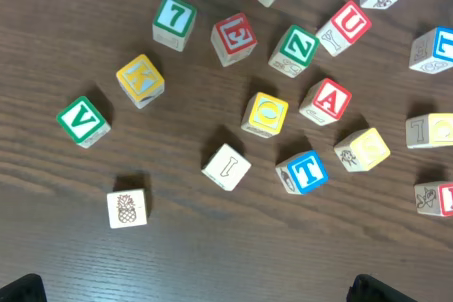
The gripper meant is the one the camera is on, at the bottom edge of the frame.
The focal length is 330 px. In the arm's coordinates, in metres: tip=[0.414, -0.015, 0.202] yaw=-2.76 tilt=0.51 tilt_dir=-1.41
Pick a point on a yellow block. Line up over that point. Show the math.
Yellow block: at (368, 145)
Where the gripper would land: (165, 225)
Error right in the image ≈ 0.182 m
Error up in the image ≈ 0.075 m
Image right, in the arm's axes = (cos(yaw), sin(yaw)) = (cos(-2.76), sin(-2.76)) = (-0.928, -0.372)
Image up, in the arm's axes = (-sin(yaw), cos(yaw)) = (0.372, -0.928)
Move = error right × image right + error up × image up = 0.182 × (-0.928, -0.372) + 0.075 × (0.372, -0.928) = (-0.141, -0.137) m
New position = tip + move = (0.414, -0.015) + (-0.141, -0.137) = (0.273, -0.152) m
Distance to move = √((-0.141)² + (-0.137)²) = 0.197 m
Lined up before moving (within 0.02 m)? 0.197 ≥ 0.02, so no
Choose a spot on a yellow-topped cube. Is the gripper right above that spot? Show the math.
Yellow-topped cube: at (142, 81)
Where the gripper would land: (165, 225)
Error right in the image ≈ -0.021 m
Error up in the image ≈ 0.124 m
Image right, in the arm's axes = (cos(yaw), sin(yaw)) = (cos(-2.76), sin(-2.76)) = (-0.928, -0.372)
Image up, in the arm's axes = (-sin(yaw), cos(yaw)) = (0.372, -0.928)
Move = error right × image right + error up × image up = -0.021 × (-0.928, -0.372) + 0.124 × (0.372, -0.928) = (0.066, -0.107) m
New position = tip + move = (0.414, -0.015) + (0.066, -0.107) = (0.480, -0.122) m
Distance to move = √(0.066² + (-0.107)²) = 0.126 m
Lined up (within 0.02 m)? 0.126 ≥ 0.02, so no
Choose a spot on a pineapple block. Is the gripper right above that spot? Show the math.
Pineapple block: at (126, 201)
Where the gripper would land: (165, 225)
Error right in the image ≈ -0.033 m
Error up in the image ≈ 0.023 m
Image right, in the arm's axes = (cos(yaw), sin(yaw)) = (cos(-2.76), sin(-2.76)) = (-0.928, -0.372)
Image up, in the arm's axes = (-sin(yaw), cos(yaw)) = (0.372, -0.928)
Move = error right × image right + error up × image up = -0.033 × (-0.928, -0.372) + 0.023 × (0.372, -0.928) = (0.039, -0.009) m
New position = tip + move = (0.414, -0.015) + (0.039, -0.009) = (0.453, -0.024) m
Distance to move = √(0.039² + (-0.009)²) = 0.040 m
Lined up (within 0.02 m)? 0.040 ≥ 0.02, so no
